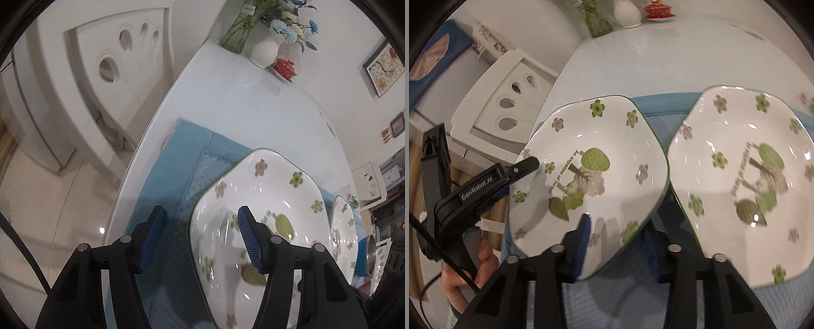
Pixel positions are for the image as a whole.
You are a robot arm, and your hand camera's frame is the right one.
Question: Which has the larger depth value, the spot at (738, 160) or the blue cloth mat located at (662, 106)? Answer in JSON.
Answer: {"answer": "blue cloth mat located at (662, 106)"}

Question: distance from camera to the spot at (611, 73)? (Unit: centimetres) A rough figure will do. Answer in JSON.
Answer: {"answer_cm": 25}

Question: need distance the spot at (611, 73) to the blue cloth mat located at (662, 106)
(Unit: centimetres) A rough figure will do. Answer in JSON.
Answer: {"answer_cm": 16}

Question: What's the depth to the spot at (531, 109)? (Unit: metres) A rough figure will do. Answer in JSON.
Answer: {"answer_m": 0.35}

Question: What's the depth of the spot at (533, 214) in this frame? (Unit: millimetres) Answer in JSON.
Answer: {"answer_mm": 166}

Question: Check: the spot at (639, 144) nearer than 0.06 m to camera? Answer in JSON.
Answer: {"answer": false}

